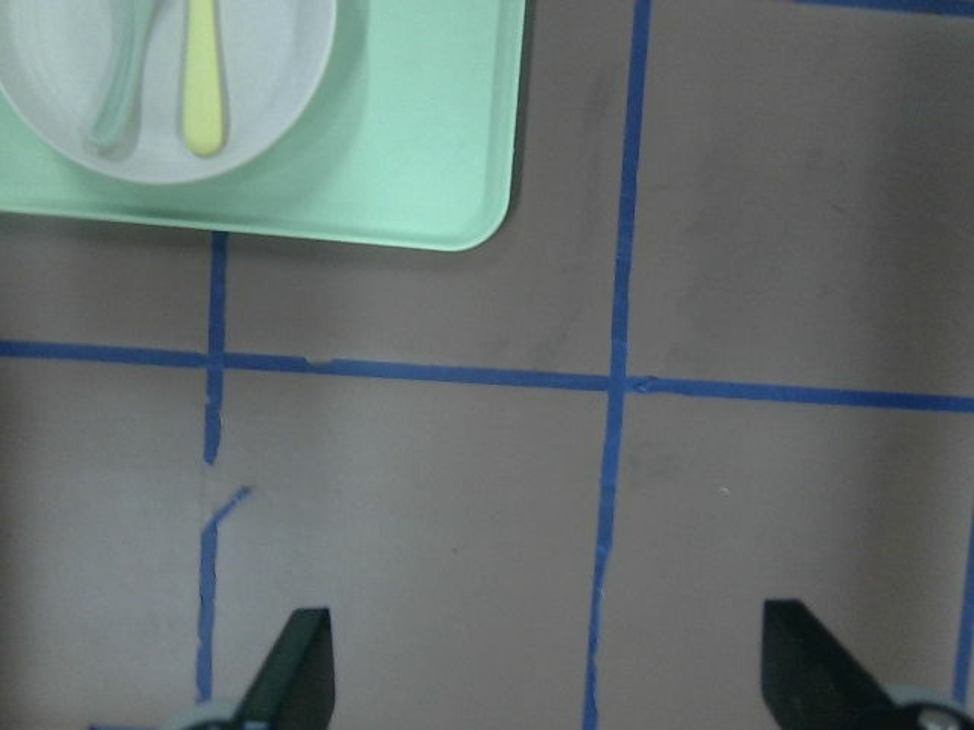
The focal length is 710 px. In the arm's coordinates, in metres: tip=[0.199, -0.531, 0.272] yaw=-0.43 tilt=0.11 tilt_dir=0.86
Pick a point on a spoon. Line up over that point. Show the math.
Spoon: at (204, 114)
Spot straight below the gripper: (501, 460)
Error right in the picture ≈ -0.168 m
Error up in the picture ≈ 0.209 m
Picture right, in the arm's axes = (cos(yaw), sin(yaw)) = (cos(-0.43), sin(-0.43)) = (0.909, -0.417)
Picture up, in the arm's axes = (-sin(yaw), cos(yaw)) = (0.417, 0.909)
Move = error right * picture right + error up * picture up = -0.168 * (0.909, -0.417) + 0.209 * (0.417, 0.909) = (-0.066, 0.260) m
Goal = tip + move = (0.199, -0.531) + (-0.066, 0.260) = (0.133, -0.271) m
Length of the move = sqrt((-0.066)^2 + 0.260^2) = 0.268 m
Lined up to begin with (within 0.02 m)? 0.268 >= 0.02, so no
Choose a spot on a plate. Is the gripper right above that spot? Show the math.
Plate: at (55, 41)
Spot straight below the gripper: (501, 460)
Error right in the picture ≈ -0.252 m
Error up in the picture ≈ 0.253 m
Picture right, in the arm's axes = (cos(yaw), sin(yaw)) = (cos(-0.43), sin(-0.43)) = (0.909, -0.417)
Picture up, in the arm's axes = (-sin(yaw), cos(yaw)) = (0.417, 0.909)
Move = error right * picture right + error up * picture up = -0.252 * (0.909, -0.417) + 0.253 * (0.417, 0.909) = (-0.124, 0.335) m
Goal = tip + move = (0.199, -0.531) + (-0.124, 0.335) = (0.075, -0.196) m
Length of the move = sqrt((-0.124)^2 + 0.335^2) = 0.357 m
Lined up (within 0.02 m)? 0.357 >= 0.02, so no
